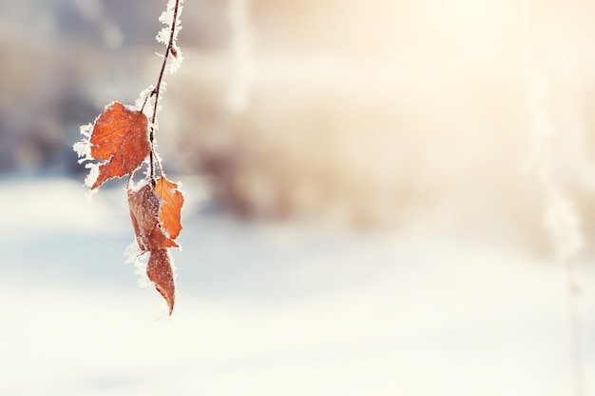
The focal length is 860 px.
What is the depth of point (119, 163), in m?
0.455
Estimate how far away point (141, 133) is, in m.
0.453
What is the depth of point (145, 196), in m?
0.465
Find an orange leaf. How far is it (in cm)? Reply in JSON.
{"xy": [119, 142], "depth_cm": 45.2}
